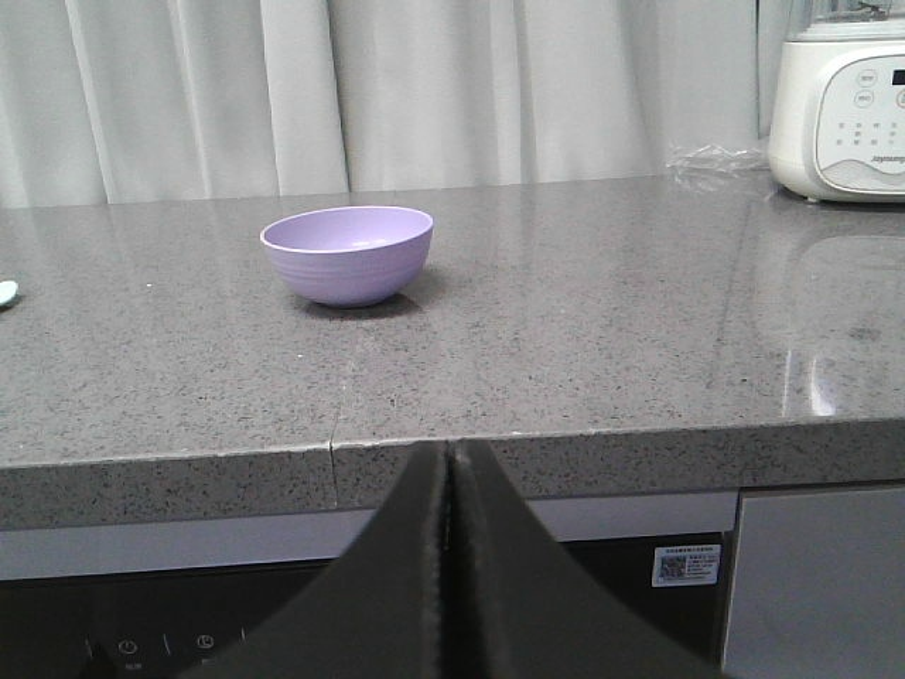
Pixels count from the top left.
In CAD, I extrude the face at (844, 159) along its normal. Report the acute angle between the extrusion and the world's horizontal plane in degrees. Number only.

2

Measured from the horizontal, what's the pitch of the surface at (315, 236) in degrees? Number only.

73

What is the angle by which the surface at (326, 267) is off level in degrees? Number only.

71

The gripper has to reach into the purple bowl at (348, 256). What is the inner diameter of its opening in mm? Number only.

127

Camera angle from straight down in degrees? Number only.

66

